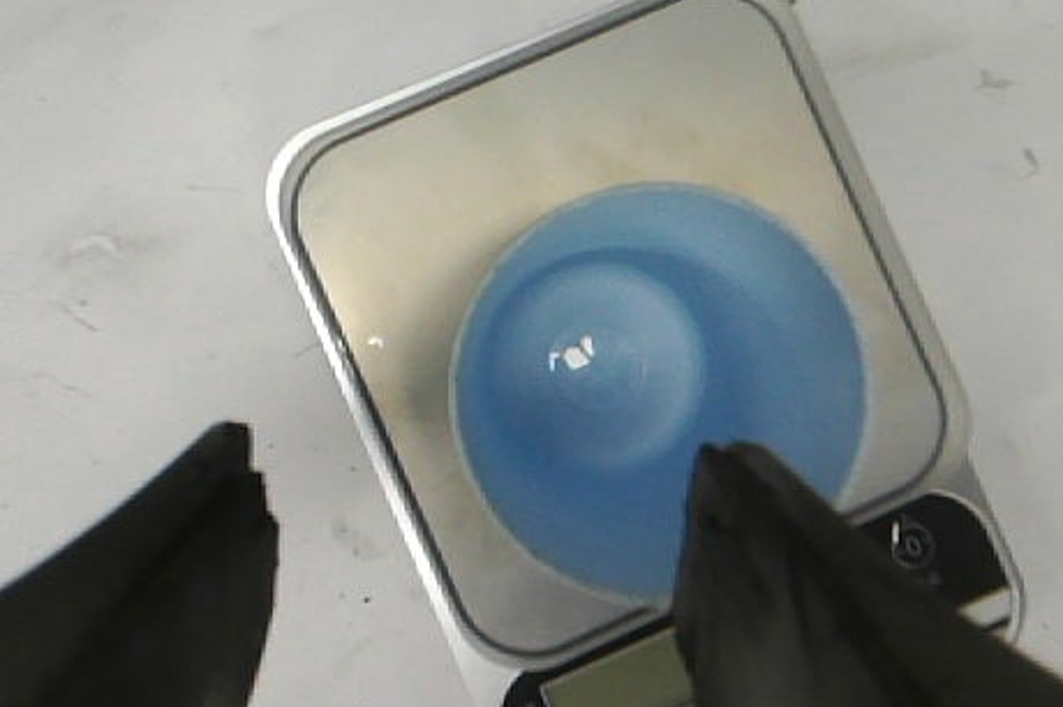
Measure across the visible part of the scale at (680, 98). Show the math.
Actual size ≈ 14.3 cm
Opposite edges: (391, 507), (912, 284)
Apparent size = √((912 − 391)² + (507 − 284)²) = 567 px
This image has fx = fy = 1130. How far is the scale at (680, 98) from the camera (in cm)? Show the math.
Depth = focal length × actual size / apparent size = 1130 × 14.3 / 567 = 28.5 cm
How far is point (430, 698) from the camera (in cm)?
31.1
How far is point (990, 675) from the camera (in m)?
0.076
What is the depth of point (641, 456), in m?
0.273
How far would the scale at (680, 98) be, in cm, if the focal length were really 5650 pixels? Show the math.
Depth = focal length × actual size / apparent size = 5650 × 14.3 / 567 = 142.5 cm
